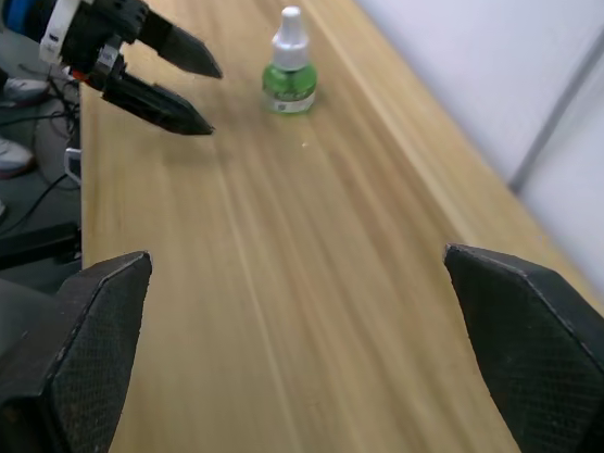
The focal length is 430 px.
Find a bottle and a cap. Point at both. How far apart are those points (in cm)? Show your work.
Bottle: pixel (289, 79), depth ≈ 32.8 cm
Cap: pixel (291, 41), depth ≈ 30.8 cm
Difference in the image plane ≈ 2.2 cm
Depth difference = 32.8 - 30.8 = 2.0 cm
Total distance = √(difference in the image plane² + depth difference²) = √(2.2² + 2.0²) = 3.0 cm
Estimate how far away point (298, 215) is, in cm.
29.1
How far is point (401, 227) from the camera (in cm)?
28.4
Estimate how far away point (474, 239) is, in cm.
27.8
